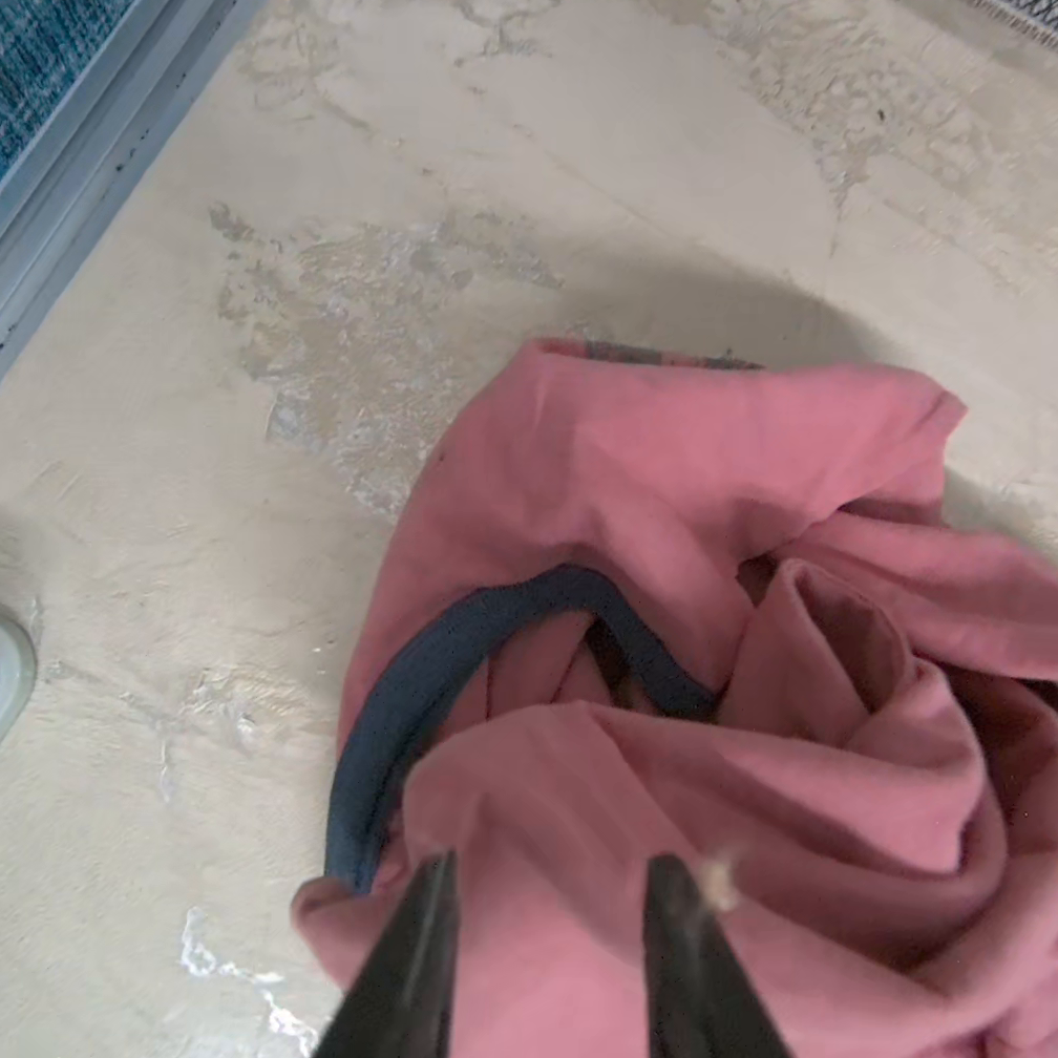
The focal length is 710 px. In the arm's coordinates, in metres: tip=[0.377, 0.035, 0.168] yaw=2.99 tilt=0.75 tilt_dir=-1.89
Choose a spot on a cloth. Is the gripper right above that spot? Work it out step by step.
Cloth: pixel (929, 792)
Going straight down, the gripper lands at: (477, 785)
Error right in the image ~ 0.097 m
Error up in the image ~ 0.006 m
Image right, in the arm's axes = (cos(yaw), sin(yaw)) = (cos(2.99), sin(2.99)) = (-0.989, 0.151)
Image up, in the arm's axes = (-sin(yaw), cos(yaw)) = (-0.151, -0.989)
Move = error right * image right + error up * image up = 0.097 * (-0.989, 0.151) + 0.006 * (-0.151, -0.989) = (-0.097, 0.009) m
New position = tip + move = (0.377, 0.035) + (-0.097, 0.009) = (0.280, 0.044) m
Length of the move = sqrt((-0.097)**2 + 0.009**2) = 0.097 m
Lined up (within 0.02 m)? 0.097 >= 0.02, so no
